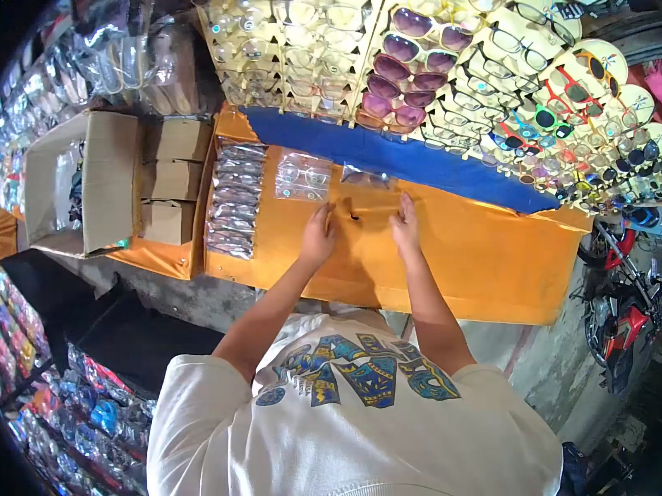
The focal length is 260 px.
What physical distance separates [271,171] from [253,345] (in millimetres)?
475

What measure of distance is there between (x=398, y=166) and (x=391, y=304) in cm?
39.9

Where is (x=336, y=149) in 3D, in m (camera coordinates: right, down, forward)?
(0.009, -0.258, 0.635)

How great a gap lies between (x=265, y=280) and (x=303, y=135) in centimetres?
42.8

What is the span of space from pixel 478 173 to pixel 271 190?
59.8cm

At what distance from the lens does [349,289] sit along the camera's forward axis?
30.14 inches

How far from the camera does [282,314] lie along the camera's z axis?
44.7cm

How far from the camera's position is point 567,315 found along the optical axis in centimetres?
150.4

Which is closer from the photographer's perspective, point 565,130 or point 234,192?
point 565,130

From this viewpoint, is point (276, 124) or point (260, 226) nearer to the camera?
point (276, 124)

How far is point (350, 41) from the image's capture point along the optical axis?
1.153ft

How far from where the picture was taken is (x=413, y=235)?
566mm

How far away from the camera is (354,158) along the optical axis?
2.108ft

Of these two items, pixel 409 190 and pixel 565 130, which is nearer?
pixel 565 130

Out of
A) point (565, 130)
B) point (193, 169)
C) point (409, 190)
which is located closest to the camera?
point (565, 130)

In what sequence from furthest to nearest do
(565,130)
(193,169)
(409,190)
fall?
(409,190), (193,169), (565,130)

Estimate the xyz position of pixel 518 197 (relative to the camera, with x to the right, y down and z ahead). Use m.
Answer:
(0.587, -0.168, 0.638)

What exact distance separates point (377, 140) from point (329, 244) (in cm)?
29.9

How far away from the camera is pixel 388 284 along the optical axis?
71.3cm

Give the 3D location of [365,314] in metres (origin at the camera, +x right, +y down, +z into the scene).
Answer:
(0.103, 0.201, 0.746)

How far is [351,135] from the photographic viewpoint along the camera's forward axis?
24.00 inches

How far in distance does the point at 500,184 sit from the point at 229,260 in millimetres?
850

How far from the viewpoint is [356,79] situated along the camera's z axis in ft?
1.463
